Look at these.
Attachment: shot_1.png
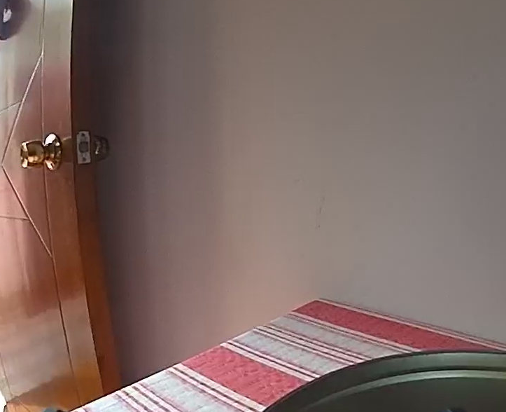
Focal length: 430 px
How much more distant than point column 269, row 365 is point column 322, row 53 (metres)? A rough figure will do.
0.13
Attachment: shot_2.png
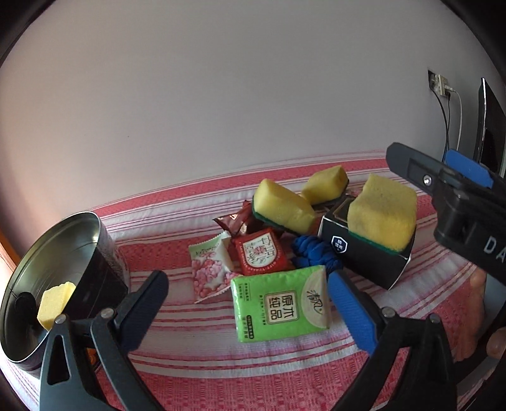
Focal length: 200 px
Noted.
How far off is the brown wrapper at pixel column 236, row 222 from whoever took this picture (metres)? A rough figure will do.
0.18
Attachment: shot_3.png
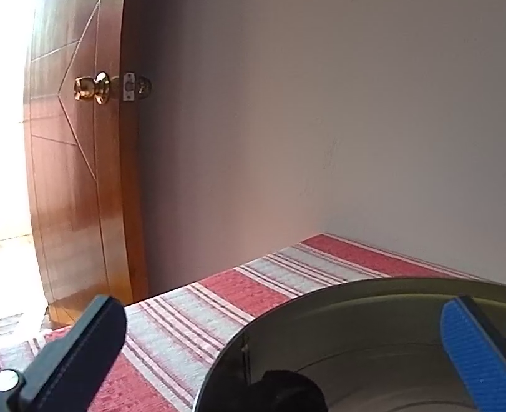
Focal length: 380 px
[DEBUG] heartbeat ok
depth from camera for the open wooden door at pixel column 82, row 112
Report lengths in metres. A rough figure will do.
0.79
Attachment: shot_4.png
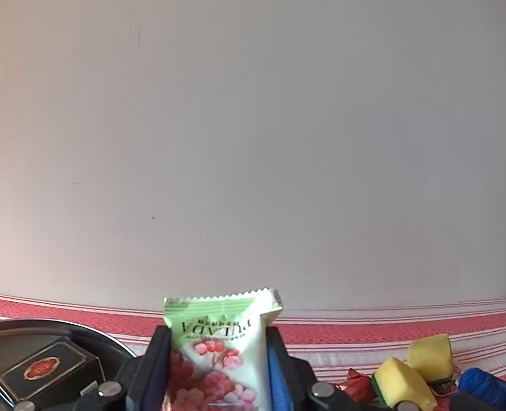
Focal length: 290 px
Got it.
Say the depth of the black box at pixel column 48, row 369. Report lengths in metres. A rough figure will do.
0.16
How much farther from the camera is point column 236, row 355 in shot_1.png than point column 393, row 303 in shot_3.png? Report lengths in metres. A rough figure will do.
0.13
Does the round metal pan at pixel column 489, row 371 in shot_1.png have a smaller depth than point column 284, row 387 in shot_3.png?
No.
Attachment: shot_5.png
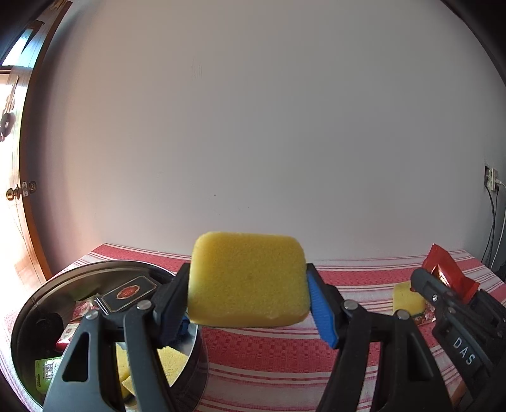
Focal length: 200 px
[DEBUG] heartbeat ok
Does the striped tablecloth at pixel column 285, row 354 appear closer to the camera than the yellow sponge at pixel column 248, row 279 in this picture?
No.
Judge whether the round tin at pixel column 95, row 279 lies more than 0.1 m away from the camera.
Yes.
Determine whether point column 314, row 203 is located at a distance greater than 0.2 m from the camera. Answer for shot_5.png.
Yes.
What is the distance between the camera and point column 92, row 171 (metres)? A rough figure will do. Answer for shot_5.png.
0.39
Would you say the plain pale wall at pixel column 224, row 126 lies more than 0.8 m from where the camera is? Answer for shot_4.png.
No.
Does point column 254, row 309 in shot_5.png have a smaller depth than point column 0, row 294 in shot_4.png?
Yes.
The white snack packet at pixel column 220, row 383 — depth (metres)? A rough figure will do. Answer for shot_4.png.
0.09
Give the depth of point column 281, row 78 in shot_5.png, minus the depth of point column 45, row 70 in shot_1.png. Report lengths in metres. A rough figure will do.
-0.40
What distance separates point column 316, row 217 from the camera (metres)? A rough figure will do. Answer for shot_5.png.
0.36
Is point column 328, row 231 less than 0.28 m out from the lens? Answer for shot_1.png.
No.
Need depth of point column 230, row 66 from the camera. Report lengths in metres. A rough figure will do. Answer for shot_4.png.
0.35
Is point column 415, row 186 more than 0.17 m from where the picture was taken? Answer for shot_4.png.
Yes.
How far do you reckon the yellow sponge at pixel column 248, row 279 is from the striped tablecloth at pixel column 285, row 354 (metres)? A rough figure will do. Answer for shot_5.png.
0.15
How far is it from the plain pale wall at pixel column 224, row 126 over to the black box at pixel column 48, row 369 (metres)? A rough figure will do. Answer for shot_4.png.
0.33
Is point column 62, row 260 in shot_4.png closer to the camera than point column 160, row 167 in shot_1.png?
Yes.
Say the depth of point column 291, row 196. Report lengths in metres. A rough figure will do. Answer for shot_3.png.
0.58
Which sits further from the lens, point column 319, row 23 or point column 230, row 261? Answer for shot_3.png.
point column 230, row 261
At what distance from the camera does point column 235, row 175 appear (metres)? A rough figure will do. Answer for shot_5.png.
0.35
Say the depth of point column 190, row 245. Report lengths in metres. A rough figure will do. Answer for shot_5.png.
0.41
